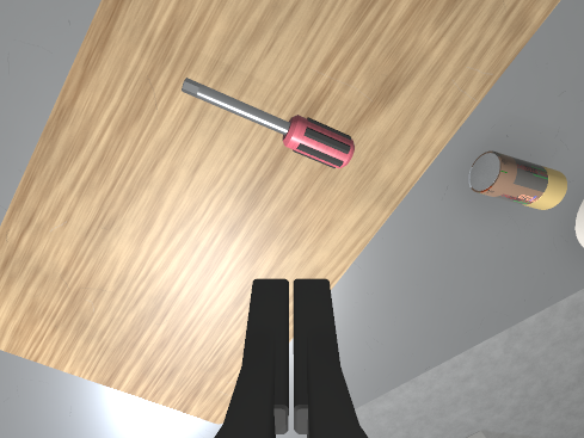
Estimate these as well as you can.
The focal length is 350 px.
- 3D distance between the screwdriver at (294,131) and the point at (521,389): 2.03 metres
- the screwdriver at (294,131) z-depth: 0.23 metres
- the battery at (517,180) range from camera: 0.26 metres
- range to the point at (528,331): 1.55 metres
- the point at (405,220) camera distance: 0.30 metres
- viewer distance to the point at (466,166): 0.28 metres
